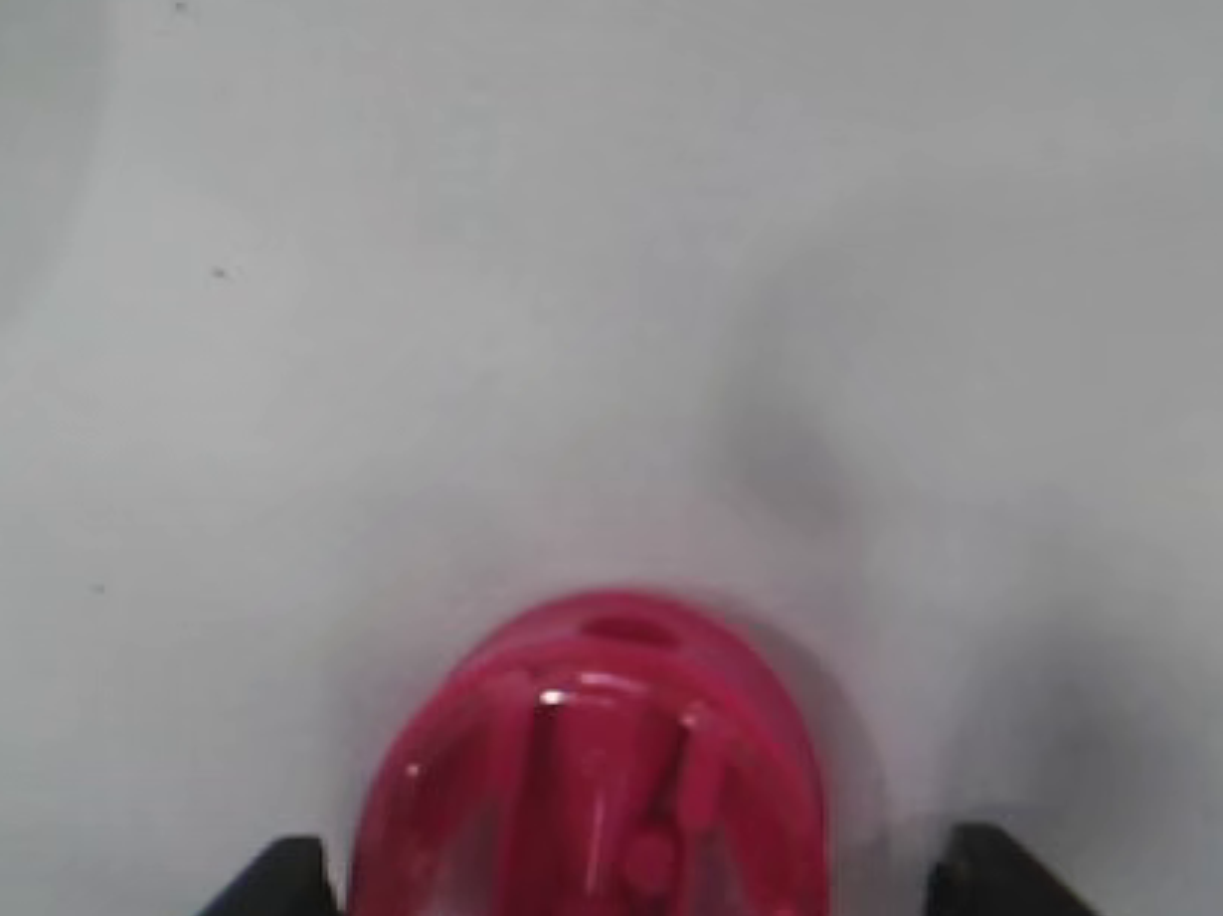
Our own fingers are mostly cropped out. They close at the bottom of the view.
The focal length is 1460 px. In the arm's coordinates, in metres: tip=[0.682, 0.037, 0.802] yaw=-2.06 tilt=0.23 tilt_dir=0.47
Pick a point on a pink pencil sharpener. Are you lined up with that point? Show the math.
Pink pencil sharpener: at (580, 857)
Going straight down, the gripper lands at: (620, 873)
Error right in the picture ≈ -0.001 m
Error up in the picture ≈ 0.006 m
Picture right, in the arm's axes = (cos(yaw), sin(yaw)) = (cos(-2.06), sin(-2.06)) = (-0.470, -0.883)
Picture up, in the arm's axes = (-sin(yaw), cos(yaw)) = (0.883, -0.470)
Move = error right × picture right + error up × picture up = -0.001 × (-0.470, -0.883) + 0.006 × (0.883, -0.470) = (0.006, -0.002) m
Goal = tip + move = (0.682, 0.037) + (0.006, -0.002) = (0.688, 0.035) m
Distance to move = √(0.006² + (-0.002)²) = 0.006 m
Lined up (within 0.02 m)? 0.006 < 0.02, so yes
